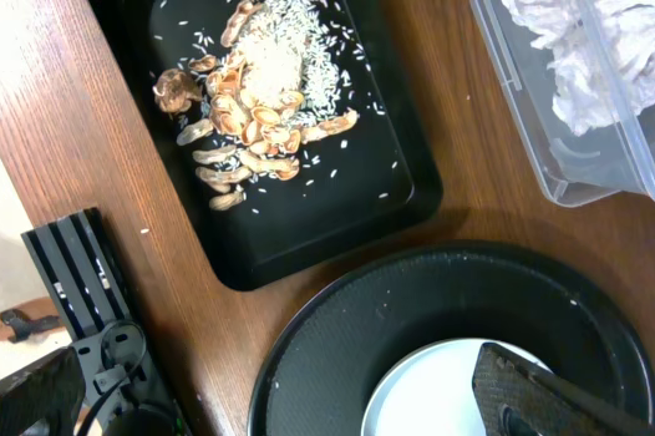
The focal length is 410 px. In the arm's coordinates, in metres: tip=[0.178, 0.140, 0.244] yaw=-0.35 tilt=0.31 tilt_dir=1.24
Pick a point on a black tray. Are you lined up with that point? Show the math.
Black tray: pixel (263, 244)
Spot straight below the gripper: (283, 219)
Error right in the image ≈ -0.017 m
Error up in the image ≈ -0.022 m
Image right, in the arm's axes = (cos(yaw), sin(yaw)) = (cos(-0.35), sin(-0.35)) = (0.939, -0.343)
Image up, in the arm's axes = (-sin(yaw), cos(yaw)) = (0.343, 0.939)
Move = error right * image right + error up * image up = -0.017 * (0.939, -0.343) + (-0.022) * (0.343, 0.939) = (-0.024, -0.015) m
Goal = tip + move = (0.178, 0.140) + (-0.024, -0.015) = (0.154, 0.125) m
Distance to move = sqrt((-0.024)^2 + (-0.015)^2) = 0.028 m
Lined up (within 0.02 m)? 0.028 >= 0.02, so no
